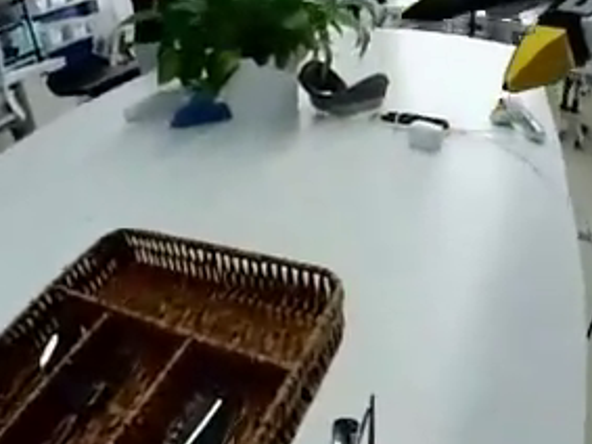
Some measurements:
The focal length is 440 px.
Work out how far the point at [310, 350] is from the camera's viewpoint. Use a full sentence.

The z-distance from the camera to the point at [310, 350] is 0.280 meters.

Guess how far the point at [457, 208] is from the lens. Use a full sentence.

Measured from the camera, the point at [457, 208] is 0.515 meters away.

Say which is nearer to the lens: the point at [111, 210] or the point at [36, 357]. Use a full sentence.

Looking at the point at [111, 210] and the point at [36, 357], the camera sits closer to the point at [36, 357].

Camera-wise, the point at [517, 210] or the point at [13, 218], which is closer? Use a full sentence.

Looking at the point at [517, 210] and the point at [13, 218], what sits nearer the lens is the point at [517, 210].

